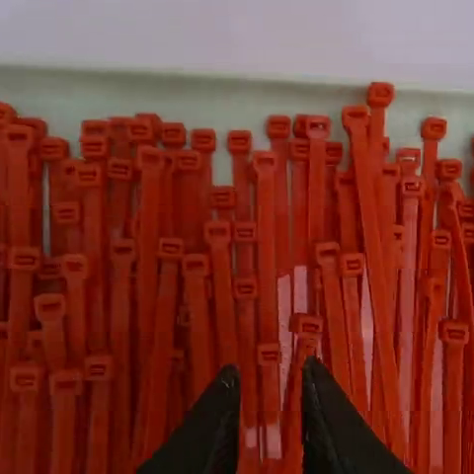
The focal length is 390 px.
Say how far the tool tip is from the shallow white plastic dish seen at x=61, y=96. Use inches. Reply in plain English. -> 5.0 inches, roughly.
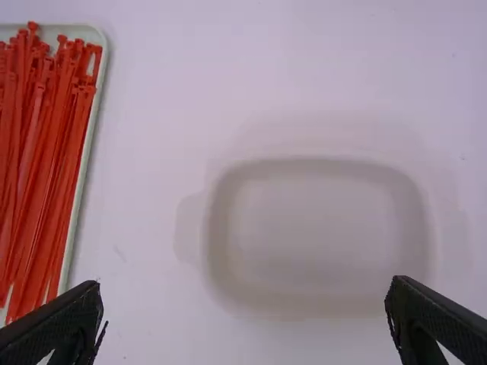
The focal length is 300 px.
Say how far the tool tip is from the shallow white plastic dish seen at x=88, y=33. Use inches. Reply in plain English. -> 14.9 inches, roughly.
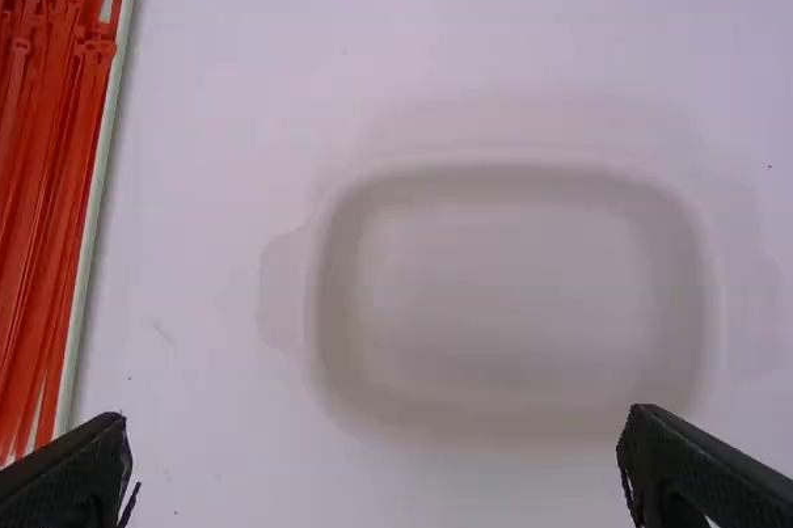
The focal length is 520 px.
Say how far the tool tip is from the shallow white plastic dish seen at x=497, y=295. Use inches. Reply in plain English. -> 7.8 inches, roughly.
